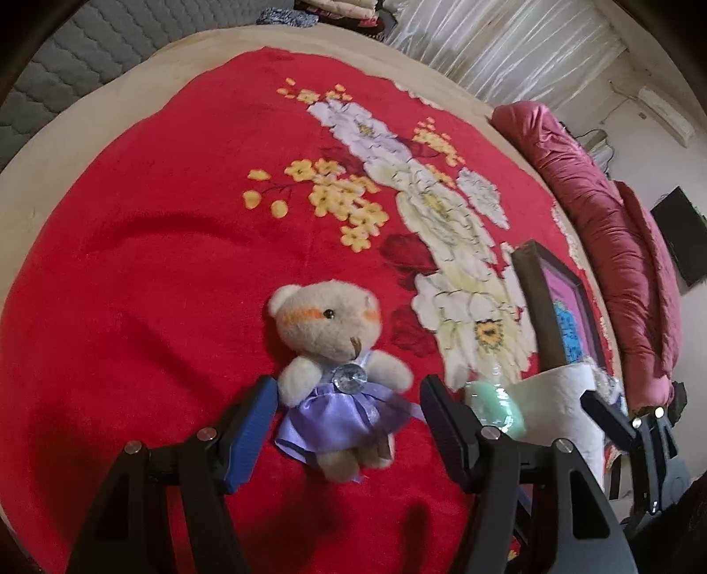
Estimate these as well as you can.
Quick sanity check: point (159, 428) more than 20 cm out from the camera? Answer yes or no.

No

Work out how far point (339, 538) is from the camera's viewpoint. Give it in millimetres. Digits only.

108

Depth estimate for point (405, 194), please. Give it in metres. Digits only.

0.259

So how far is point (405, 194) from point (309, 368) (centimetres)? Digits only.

21.4

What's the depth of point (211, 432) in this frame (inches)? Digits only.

2.9

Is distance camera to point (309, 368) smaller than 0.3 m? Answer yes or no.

Yes

